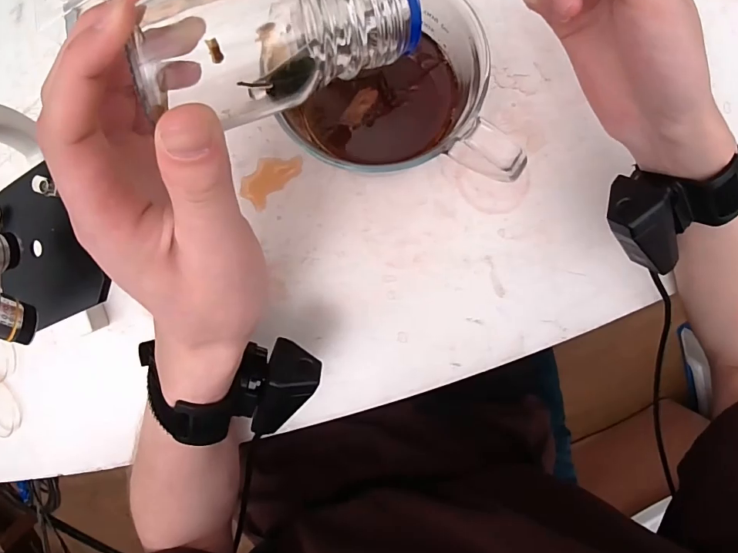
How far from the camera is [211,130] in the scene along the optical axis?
128 mm

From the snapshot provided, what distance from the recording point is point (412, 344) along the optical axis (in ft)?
1.08

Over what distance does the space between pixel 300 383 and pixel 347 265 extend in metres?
0.09

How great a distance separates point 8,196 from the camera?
9.20 inches

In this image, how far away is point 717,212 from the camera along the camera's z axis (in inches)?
8.14

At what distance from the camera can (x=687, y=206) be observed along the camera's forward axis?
21.9cm

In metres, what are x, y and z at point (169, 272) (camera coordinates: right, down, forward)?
(-0.074, -0.001, 0.165)

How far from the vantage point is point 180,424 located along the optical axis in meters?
0.23

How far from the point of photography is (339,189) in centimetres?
31.0

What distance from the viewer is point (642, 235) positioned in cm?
21.6

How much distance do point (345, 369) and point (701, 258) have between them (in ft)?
0.84

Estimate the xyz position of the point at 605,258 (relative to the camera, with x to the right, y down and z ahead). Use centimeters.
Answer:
(17.3, -1.1, 31.6)

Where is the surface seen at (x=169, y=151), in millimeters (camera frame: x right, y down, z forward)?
(-59, -36, 127)

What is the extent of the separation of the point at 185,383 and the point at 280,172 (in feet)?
0.51

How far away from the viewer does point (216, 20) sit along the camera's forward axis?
0.16 m
